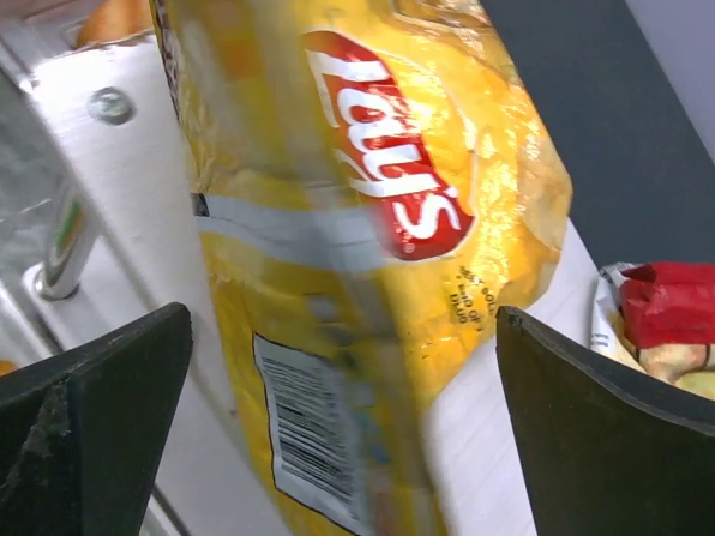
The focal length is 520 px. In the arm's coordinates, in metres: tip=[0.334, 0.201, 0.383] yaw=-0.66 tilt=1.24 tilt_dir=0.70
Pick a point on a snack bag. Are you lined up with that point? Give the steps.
Snack bag: pixel (688, 325)
Spot straight below the gripper: (261, 342)
Gap right in the picture ≈ 0.213 m
Gap up in the picture ≈ 0.018 m
Picture right, in the arm's axes = (cos(yaw), sin(yaw)) = (cos(-0.66), sin(-0.66)) = (0.790, -0.613)
Picture up, in the arm's axes = (-sin(yaw), cos(yaw)) = (0.613, 0.790)
Move = gap right × picture right + gap up × picture up = 0.213 × (0.790, -0.613) + 0.018 × (0.613, 0.790) = (0.179, -0.116) m
Goal = tip + move = (0.334, 0.201) + (0.179, -0.116) = (0.513, 0.085) m
Distance to move = √(0.179² + (-0.116)²) = 0.213 m
Lined up (within 0.02 m)? 0.213 ≥ 0.02, so no
